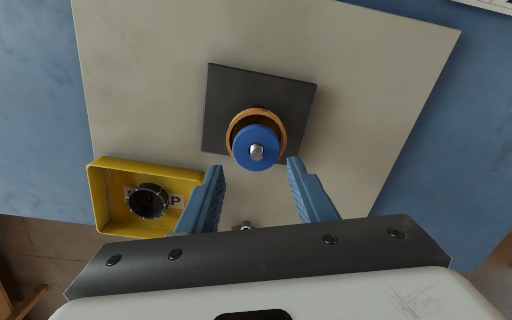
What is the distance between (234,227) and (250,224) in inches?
1.04

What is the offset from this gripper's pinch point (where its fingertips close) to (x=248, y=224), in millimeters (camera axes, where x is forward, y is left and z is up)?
(180, 12, -96)

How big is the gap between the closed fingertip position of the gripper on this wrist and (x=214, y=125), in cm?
12.3

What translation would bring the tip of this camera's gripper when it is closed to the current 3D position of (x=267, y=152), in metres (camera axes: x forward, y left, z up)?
(0.010, -0.010, 0.016)

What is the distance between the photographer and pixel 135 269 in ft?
0.214

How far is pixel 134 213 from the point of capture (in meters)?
0.313

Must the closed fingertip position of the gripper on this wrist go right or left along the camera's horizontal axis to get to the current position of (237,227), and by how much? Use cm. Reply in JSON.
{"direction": "left", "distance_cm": 3.0}

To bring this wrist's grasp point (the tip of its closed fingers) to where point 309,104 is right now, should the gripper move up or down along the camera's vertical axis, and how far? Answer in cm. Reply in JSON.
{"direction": "up", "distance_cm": 7.6}

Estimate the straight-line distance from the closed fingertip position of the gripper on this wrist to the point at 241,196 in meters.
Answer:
0.174

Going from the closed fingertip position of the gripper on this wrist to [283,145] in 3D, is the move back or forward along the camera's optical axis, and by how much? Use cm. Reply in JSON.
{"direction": "forward", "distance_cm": 3.1}

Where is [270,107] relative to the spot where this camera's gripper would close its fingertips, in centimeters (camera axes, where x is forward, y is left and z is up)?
(9.1, -1.8, 7.3)

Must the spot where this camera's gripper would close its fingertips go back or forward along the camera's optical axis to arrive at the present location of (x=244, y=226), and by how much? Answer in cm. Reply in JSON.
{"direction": "forward", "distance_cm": 17.5}

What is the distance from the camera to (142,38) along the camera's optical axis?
9.35 inches

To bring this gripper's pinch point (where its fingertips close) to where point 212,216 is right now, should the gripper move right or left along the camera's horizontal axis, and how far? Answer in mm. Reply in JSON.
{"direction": "left", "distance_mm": 24}

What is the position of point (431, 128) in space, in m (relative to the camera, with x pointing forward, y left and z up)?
(0.300, -0.250, 0.045)

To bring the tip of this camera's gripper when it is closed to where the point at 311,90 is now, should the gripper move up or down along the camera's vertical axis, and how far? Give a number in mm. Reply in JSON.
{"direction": "up", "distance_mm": 91}

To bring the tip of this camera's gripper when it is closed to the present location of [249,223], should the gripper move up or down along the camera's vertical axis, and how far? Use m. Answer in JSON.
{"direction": "down", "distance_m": 0.095}

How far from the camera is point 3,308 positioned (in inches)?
58.12
